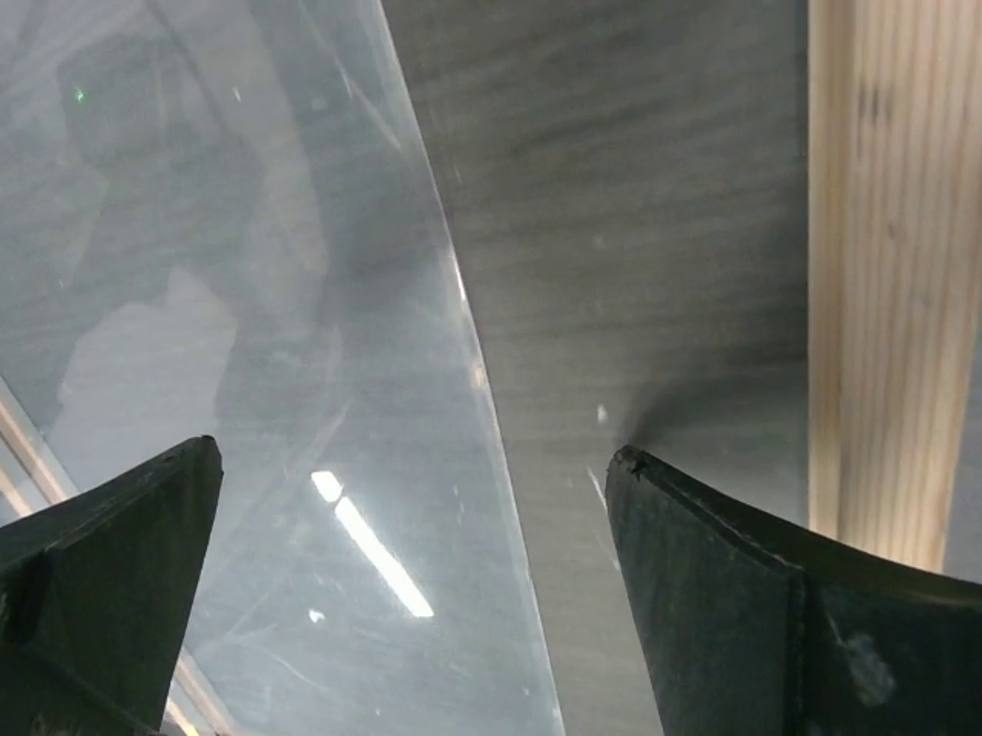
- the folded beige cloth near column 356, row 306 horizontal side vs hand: no folded beige cloth visible
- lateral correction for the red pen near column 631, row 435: no red pen in view
